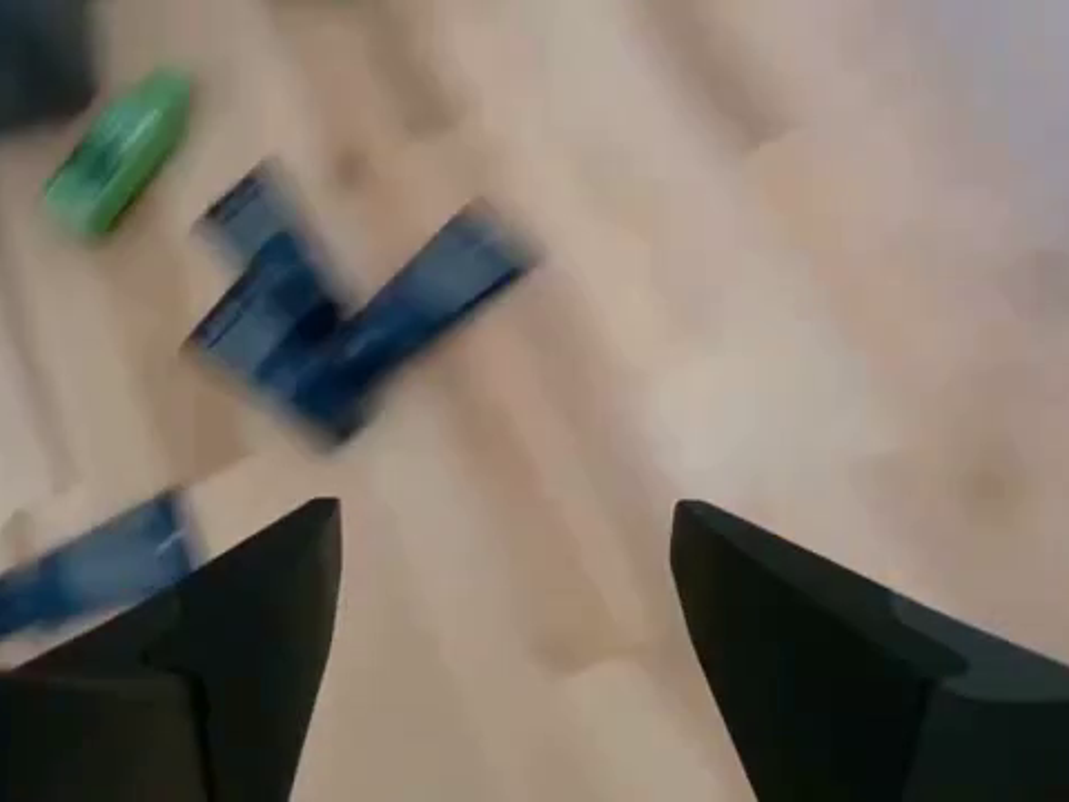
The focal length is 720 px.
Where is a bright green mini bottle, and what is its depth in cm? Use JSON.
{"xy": [130, 143], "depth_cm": 37.4}
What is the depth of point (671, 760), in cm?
28.8
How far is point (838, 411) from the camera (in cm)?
30.7
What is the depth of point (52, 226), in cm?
40.2
